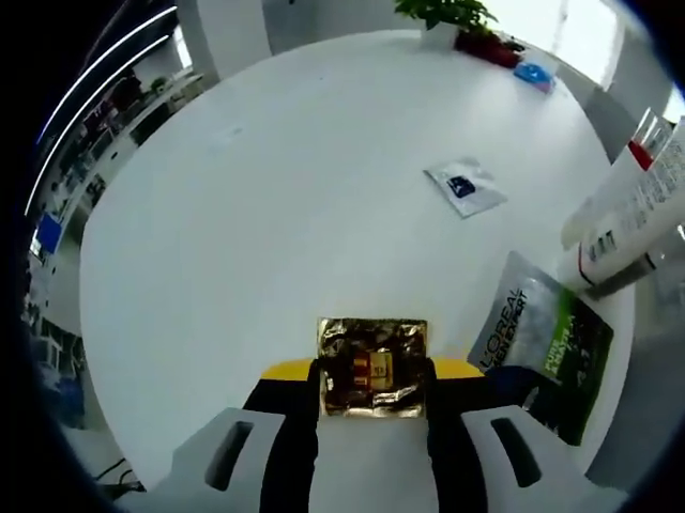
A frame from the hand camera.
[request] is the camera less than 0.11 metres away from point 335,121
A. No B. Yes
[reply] A
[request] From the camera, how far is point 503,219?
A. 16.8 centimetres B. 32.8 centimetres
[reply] A
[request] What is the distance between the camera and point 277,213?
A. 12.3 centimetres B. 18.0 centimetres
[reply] B
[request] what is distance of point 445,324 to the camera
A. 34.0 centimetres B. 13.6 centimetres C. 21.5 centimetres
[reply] B
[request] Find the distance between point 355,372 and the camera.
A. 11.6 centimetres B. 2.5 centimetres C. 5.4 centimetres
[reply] A
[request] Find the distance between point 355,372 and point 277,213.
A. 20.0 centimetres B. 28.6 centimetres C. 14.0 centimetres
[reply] C
